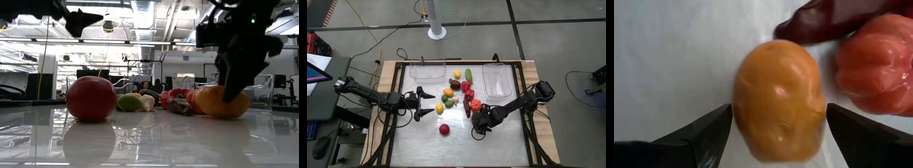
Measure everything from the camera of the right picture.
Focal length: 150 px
[INFO] the orange round fruit at (777, 99) gripper-relative location: Left: 0.003 m; up: 0.016 m; back: 0.015 m.
[INFO] the dark red chili at (833, 21) gripper-relative location: Right: 0.045 m; up: 0.062 m; forward: 0.038 m.
